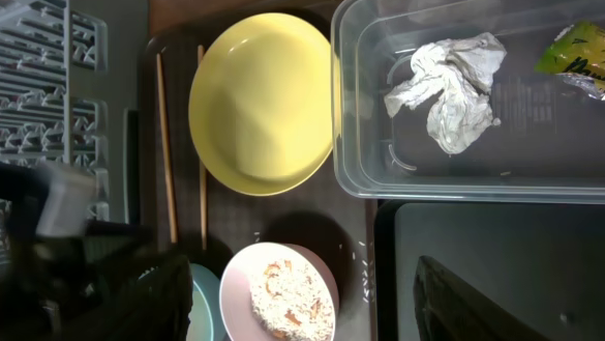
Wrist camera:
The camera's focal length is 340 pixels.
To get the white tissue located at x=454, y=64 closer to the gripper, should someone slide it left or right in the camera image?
Left
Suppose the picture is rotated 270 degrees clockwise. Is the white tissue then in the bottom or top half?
Top
